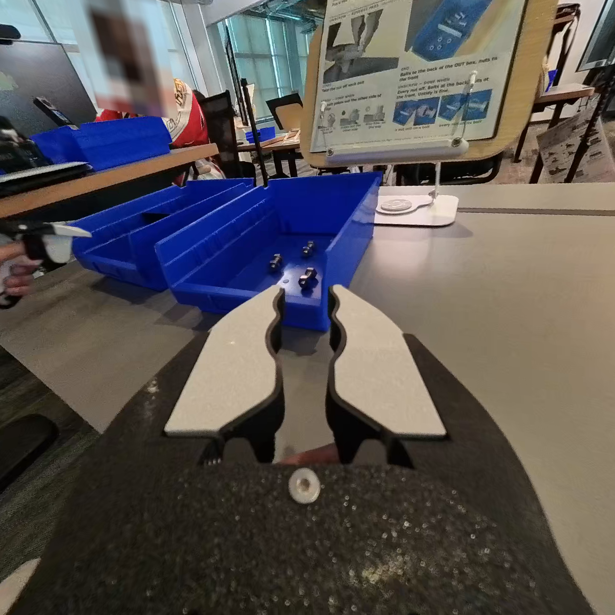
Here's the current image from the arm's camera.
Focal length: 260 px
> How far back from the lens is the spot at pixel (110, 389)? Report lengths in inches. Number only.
10.6
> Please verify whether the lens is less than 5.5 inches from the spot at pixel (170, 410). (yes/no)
Yes
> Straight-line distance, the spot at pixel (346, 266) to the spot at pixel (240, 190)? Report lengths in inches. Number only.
12.3
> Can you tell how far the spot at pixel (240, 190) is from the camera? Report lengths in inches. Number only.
19.6
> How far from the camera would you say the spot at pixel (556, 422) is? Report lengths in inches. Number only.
7.2
